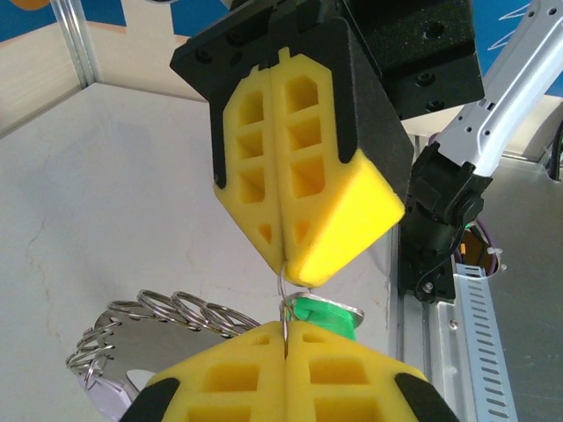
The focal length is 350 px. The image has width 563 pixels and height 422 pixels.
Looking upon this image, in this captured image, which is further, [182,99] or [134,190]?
[182,99]

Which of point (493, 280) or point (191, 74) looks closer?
point (191, 74)

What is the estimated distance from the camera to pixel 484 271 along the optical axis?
0.469 m

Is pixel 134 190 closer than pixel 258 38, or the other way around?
pixel 258 38

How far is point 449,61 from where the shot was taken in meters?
0.115

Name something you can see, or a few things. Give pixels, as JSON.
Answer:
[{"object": "keyring", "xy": [283, 303]}]

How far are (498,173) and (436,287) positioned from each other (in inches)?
13.29

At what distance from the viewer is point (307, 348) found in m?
0.074

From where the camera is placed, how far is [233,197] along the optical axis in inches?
4.26

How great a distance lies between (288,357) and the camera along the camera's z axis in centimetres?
7.1

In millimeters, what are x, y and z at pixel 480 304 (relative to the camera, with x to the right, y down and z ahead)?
(249, 118, 430)

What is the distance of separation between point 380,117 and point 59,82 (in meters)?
0.891

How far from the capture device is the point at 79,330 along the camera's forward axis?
376 millimetres

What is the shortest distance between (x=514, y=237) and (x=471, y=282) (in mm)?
131

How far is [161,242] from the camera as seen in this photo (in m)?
0.474

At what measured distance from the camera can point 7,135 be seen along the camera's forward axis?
0.640 m

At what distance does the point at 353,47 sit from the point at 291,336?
75mm

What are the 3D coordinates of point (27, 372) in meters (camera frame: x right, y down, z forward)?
(-0.254, 0.162, 0.342)
